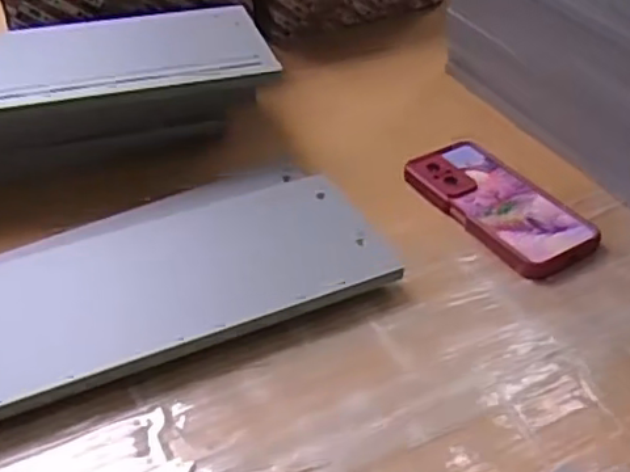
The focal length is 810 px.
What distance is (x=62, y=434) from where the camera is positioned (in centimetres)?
49.9

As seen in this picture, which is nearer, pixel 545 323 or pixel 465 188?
pixel 545 323

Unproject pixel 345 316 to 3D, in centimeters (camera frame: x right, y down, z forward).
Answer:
(2.2, 5.8, 57.5)

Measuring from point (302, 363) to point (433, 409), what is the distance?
0.302ft

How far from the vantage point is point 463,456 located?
48.2cm

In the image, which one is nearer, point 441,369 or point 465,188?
point 441,369

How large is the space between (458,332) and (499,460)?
0.355 ft

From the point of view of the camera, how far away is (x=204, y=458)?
47.9 centimetres

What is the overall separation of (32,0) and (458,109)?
409 millimetres

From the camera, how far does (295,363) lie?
1.759 ft

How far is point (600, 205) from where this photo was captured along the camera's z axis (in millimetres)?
686

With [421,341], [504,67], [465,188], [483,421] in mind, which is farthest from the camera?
[504,67]

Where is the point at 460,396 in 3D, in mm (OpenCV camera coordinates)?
(95, 105, 518)

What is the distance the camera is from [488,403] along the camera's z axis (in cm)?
51.4

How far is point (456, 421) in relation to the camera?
504 millimetres

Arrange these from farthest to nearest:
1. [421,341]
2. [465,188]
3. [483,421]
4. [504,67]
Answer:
1. [504,67]
2. [465,188]
3. [421,341]
4. [483,421]

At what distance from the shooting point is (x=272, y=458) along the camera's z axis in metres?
0.479

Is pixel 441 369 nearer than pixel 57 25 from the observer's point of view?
Yes

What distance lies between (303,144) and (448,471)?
371mm

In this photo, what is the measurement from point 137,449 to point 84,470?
32mm

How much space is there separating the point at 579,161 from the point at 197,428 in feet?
1.409

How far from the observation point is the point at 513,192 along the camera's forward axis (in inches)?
26.92

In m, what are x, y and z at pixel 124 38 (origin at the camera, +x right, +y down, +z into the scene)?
(-0.184, -0.190, 0.799)
